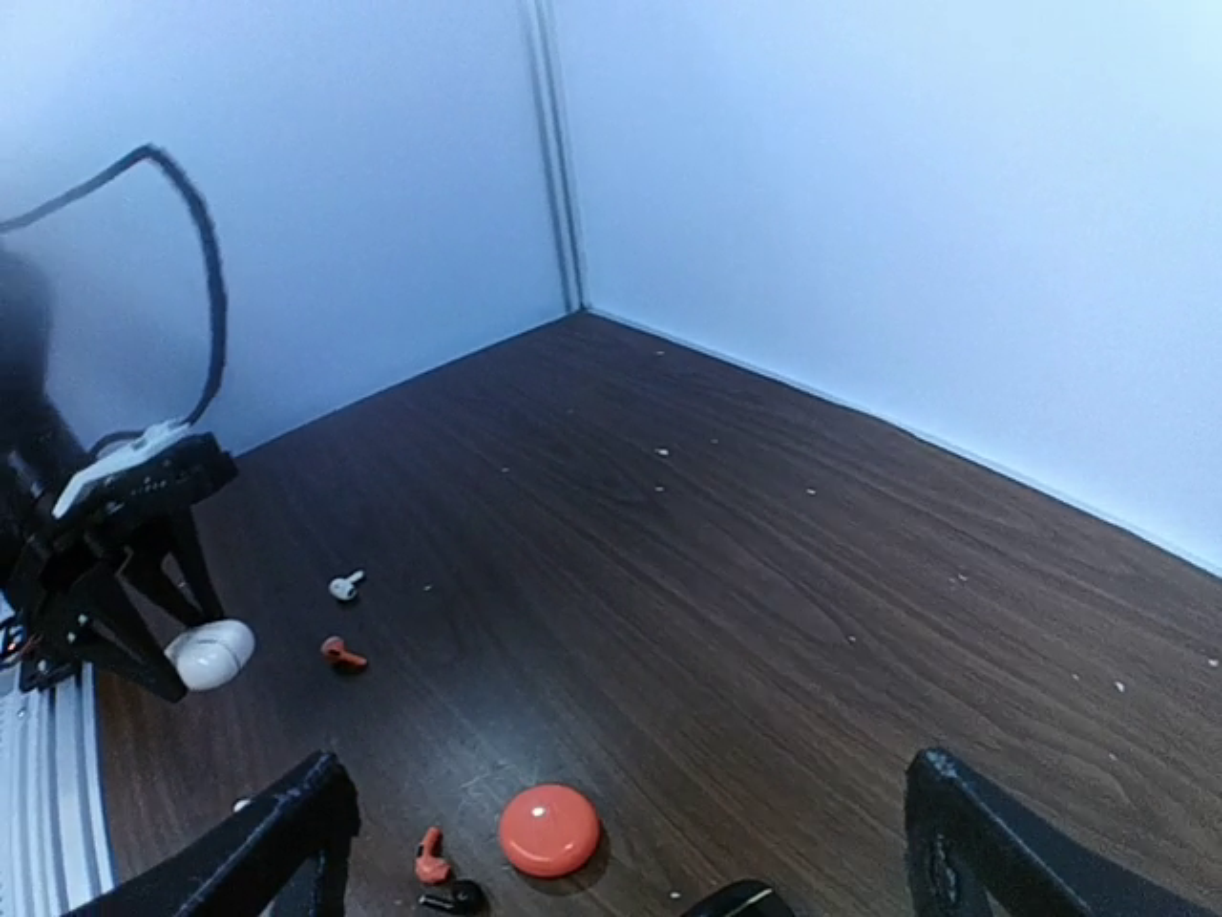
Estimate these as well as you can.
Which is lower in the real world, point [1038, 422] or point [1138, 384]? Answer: Point [1038, 422]
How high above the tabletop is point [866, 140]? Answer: 10.0 inches
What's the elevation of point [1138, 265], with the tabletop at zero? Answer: 7.8 inches
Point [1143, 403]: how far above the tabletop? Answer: 3.8 inches
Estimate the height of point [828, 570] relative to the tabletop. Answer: 0.0 inches
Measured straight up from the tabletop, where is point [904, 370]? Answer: 1.8 inches
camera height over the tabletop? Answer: 12.2 inches
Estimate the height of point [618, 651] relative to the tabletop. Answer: 0.0 inches
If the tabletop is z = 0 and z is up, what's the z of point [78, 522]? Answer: 7.5 inches
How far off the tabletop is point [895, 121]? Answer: 10.8 inches
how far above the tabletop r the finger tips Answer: 8.5 inches
